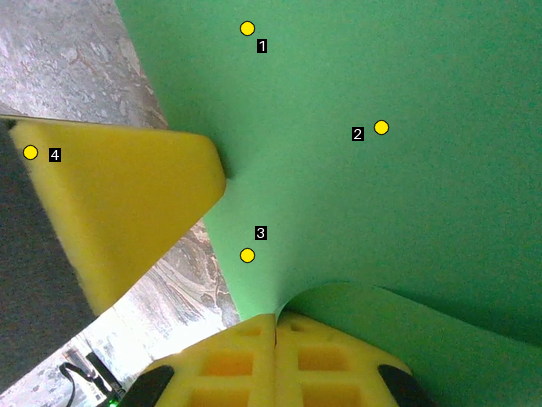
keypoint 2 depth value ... 5 centimetres
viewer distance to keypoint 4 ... 5 centimetres
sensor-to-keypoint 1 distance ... 6 centimetres
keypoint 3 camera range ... 9 centimetres
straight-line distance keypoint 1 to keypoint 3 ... 6 centimetres
